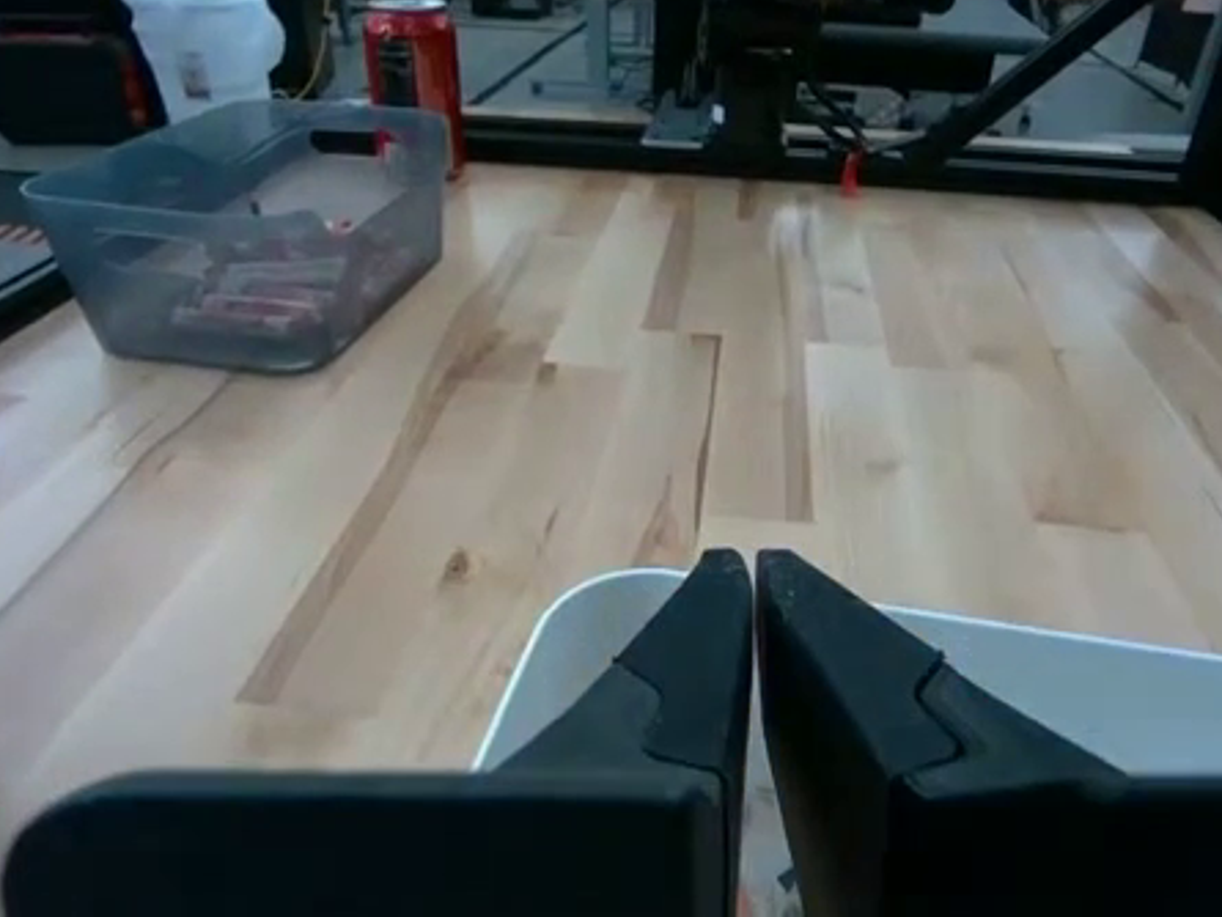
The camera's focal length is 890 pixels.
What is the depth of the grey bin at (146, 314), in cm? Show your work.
Real span ~ 20.3 cm
Opposite edges: (41, 227), (441, 244)
Apparent span = sqrt((441 - 41)**2 + (244 - 227)**2) = 400 px
Distance = focal length * real span / apparent span = 890 * 20.3 / 400 = 45.2 cm
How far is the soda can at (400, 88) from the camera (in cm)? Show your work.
Real span ~ 6.7 cm
Opposite edges: (365, 91), (458, 84)
Apparent span = sqrt((458 - 365)**2 + (91 - 84)**2) = 93 px
Distance = focal length * real span / apparent span = 890 * 6.7 / 93 = 64.1 cm
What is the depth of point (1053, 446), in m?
0.397
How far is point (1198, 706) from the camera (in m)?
0.185
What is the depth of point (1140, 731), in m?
0.190
